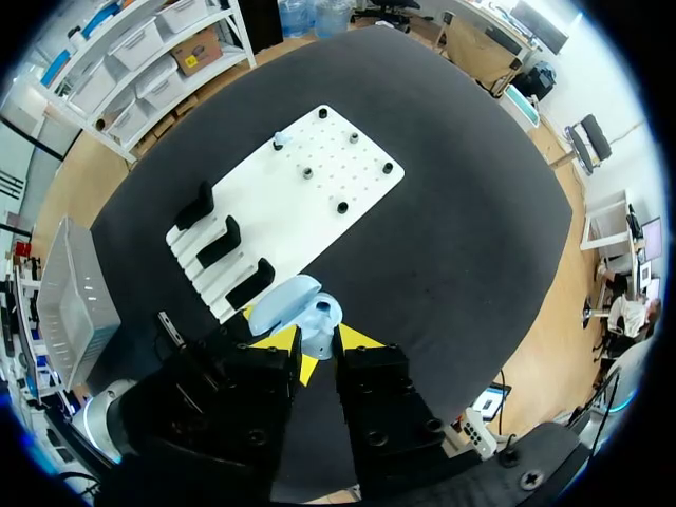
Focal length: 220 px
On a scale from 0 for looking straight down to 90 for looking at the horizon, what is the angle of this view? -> About 7 deg.
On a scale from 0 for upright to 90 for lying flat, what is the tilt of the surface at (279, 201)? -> About 89 deg.
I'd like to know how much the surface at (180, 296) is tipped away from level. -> About 0 deg.
